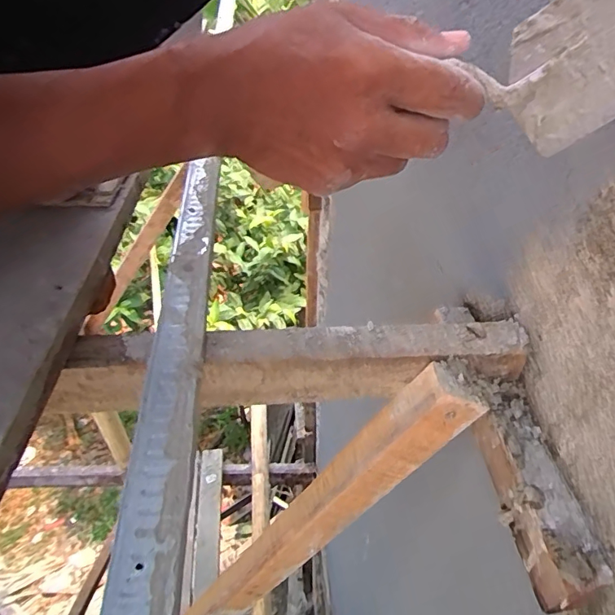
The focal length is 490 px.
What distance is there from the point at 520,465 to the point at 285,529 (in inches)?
11.11

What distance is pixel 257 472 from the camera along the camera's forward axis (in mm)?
2280

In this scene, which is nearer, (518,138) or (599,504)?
(599,504)

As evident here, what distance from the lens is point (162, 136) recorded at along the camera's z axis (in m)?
0.280

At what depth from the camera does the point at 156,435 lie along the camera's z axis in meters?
0.308

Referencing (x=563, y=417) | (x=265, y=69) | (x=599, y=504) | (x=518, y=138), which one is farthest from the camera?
(x=518, y=138)

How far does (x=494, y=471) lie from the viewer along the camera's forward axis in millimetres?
404

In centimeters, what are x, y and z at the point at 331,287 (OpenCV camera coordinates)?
(7.6, -6.3, 155.8)

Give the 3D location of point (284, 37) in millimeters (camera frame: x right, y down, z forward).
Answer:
(-11, -132, 246)

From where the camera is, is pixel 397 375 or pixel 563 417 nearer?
pixel 563 417

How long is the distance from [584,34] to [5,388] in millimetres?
396

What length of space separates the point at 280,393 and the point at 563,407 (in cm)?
22.4

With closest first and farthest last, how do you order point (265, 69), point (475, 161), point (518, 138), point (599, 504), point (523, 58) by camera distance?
1. point (265, 69)
2. point (523, 58)
3. point (599, 504)
4. point (518, 138)
5. point (475, 161)

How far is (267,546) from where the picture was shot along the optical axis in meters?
0.565

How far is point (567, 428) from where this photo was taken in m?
0.360

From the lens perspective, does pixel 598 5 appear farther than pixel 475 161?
No

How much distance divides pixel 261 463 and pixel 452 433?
2068mm

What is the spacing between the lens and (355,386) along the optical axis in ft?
1.359

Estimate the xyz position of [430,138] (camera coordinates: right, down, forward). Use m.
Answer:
(0.067, -0.091, 0.266)

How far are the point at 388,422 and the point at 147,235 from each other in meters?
1.388

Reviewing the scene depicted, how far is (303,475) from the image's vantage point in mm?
2413

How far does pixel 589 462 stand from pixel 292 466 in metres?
2.187

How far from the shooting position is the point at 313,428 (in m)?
2.214
